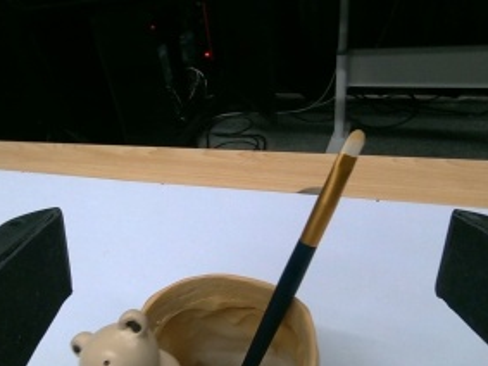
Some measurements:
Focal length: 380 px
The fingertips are 130 mm off the work surface.
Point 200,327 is 48 mm above the work surface.
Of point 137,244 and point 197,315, point 197,315 is higher.
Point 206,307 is 62 mm above the work surface.
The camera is 204 mm above the work surface.
